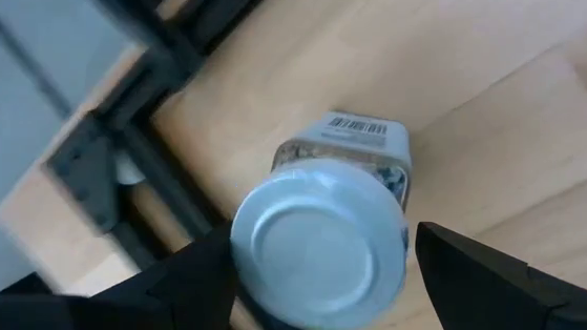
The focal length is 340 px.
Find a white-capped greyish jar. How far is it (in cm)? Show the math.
Position in the image: (321, 252)
Edges: (234, 218), (408, 226)
Size in the image = √((408 − 234)² + (226 − 218)²) = 174 px
Real size ≈ 4.2 cm
Distance from the camera = focal length × real size ÷ size in the image = 340 × 4.2 ÷ 174 = 8.2 cm
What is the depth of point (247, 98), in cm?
19.0
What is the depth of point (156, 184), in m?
0.20
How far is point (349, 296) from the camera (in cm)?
8.1
